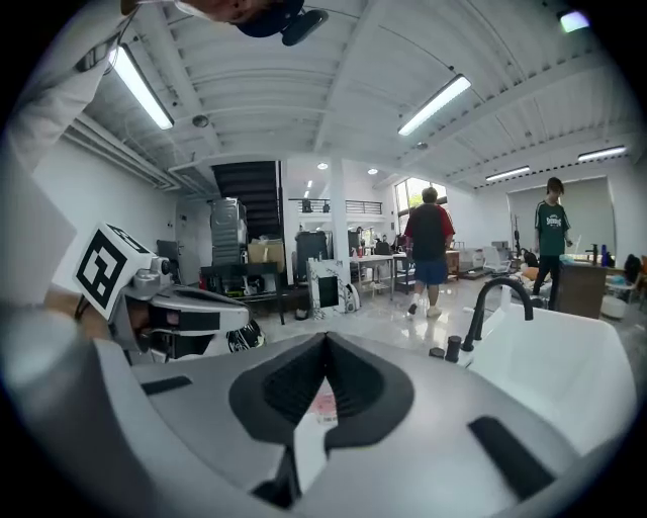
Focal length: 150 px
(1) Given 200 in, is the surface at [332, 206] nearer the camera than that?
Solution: Yes
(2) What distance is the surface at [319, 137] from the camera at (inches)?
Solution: 84.4 in
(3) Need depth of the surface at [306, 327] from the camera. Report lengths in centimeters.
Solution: 200.2 cm
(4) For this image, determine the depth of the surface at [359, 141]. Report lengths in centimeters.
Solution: 254.1 cm
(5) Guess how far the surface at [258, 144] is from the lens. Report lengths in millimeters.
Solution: 2269 mm
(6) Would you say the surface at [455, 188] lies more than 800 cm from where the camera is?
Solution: No
